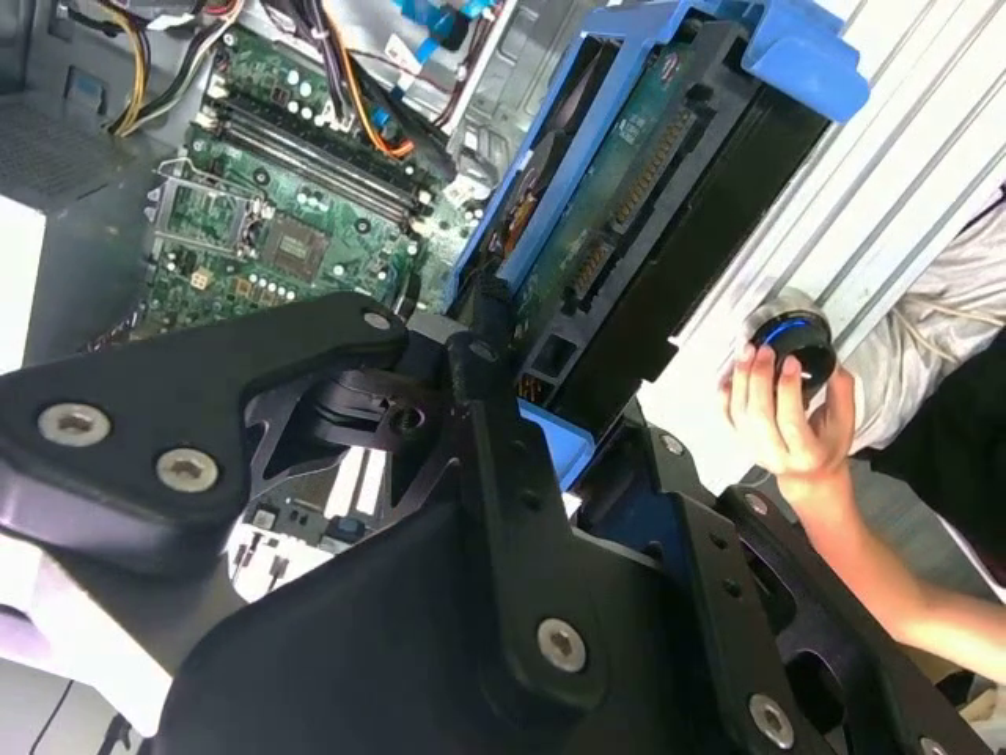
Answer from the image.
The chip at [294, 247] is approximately 4.0 centimeters in width.
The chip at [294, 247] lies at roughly 45.1 centimeters from the camera.
